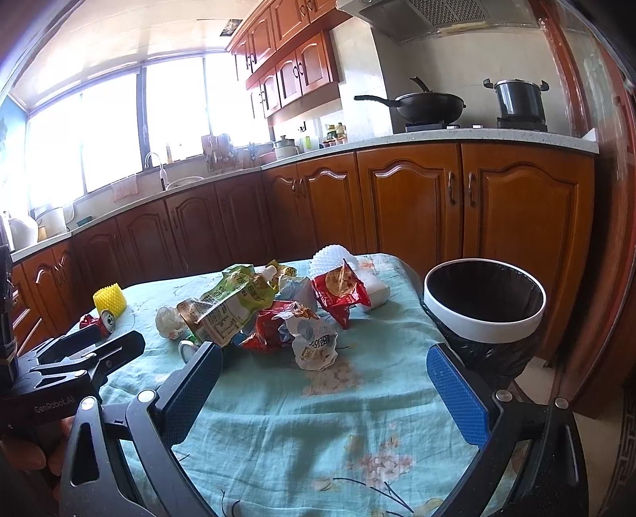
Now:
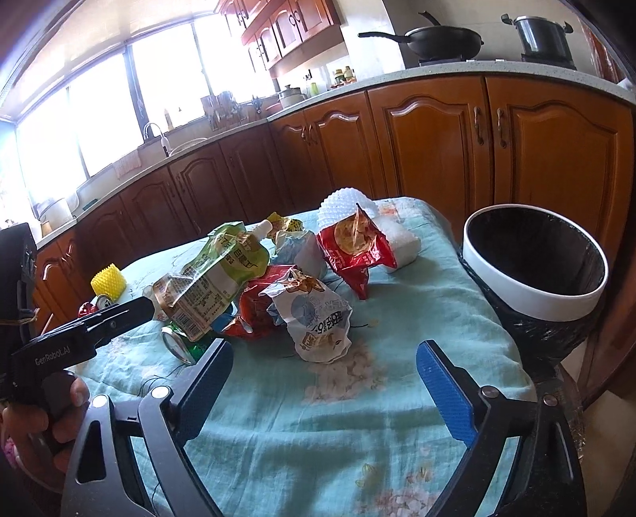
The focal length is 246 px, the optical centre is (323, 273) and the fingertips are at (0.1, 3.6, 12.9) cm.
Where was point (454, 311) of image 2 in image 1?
[412, 337]
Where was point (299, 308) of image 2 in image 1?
[302, 328]
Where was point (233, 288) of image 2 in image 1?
[246, 315]
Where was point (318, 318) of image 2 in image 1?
[314, 336]
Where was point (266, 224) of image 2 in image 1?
[272, 269]
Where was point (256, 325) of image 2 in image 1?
[267, 341]
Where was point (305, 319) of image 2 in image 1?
[307, 335]
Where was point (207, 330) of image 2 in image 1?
[224, 344]
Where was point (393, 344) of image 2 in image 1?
[367, 358]
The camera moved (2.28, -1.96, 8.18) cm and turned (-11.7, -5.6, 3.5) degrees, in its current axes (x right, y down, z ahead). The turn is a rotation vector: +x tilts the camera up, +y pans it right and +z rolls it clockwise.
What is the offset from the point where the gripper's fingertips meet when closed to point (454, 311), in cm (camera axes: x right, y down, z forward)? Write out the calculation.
In image 1: (412, 337)
Lens distortion: noticeable, but triangulation still works here
Corrected for the turn = (412, 337) rotated by (11.7, 5.6, -3.5) degrees = (439, 281)
Disparity in y = 281 − 311 = -30 px
Pixels from centre = 281 − 273 = 8 px
Depth = (focal length × move down − pixels from centre × move ahead) / disparity = (246 × (-1.96) − 8 × 8.18) / (-30) = (-482.16 − 65.44) / (-30) = -547.6 / (-30) = 18.3 cm
Right of the camera ≈ 10.9 cm
Down from the camera ≈ 3.2 cm
From the fingertips = (right, down, depth) − fingertips = (10.9, 3.2, 18.3) − (0.1, 3.6, 12.9) = (10.8, -0.4, 5.4) cm
Would the fingertips close on that exact spot? no
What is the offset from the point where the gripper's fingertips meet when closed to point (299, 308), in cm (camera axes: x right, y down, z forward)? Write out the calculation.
In image 1: (302, 328)
Lens distortion: small
Corrected for the turn = (302, 328) rotated by (11.7, 5.6, -3.5) degrees = (328, 277)
Disparity in y = 277 − 308 = -31 px
Pixels from centre = 277 − 273 = 4 px
Depth = (focal length × move down − pixels from centre × move ahead) / disparity = (246 × (-1.96) − 4 × 8.18) / (-31) = (-482.16 − 32.72) / (-31) = -514.88 / (-31) = 16.6 cm
Right of the camera = (x − centre x) × depth / focal length = (299 − 323) × 16.6 / 246 = -1.6 cm
Down from the camera = (y − centre y) × depth / focal length = (308 − 273) × 16.6 / 246 = 2.4 cm
From the fingertips = (right, down, depth) − fingertips = (-1.6, 2.4, 16.6) − (0.1, 3.6, 12.9) = (-1.7, -1.2, 3.7) cm
Would the fingertips close on that exact spot? no
